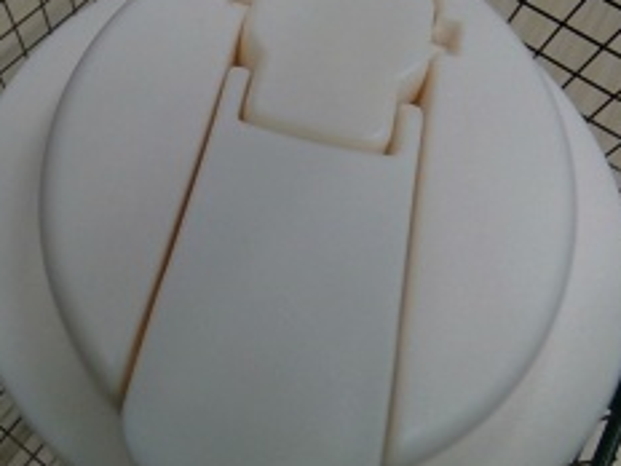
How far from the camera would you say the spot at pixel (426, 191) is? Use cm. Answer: About 6cm from the camera.
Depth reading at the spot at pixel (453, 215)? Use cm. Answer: Its depth is about 6cm.
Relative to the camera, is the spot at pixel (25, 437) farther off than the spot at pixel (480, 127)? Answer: Yes
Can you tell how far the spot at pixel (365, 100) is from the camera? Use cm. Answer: About 6cm from the camera.
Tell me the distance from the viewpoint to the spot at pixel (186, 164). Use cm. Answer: Around 6cm.
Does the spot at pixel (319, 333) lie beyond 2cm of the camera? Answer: Yes
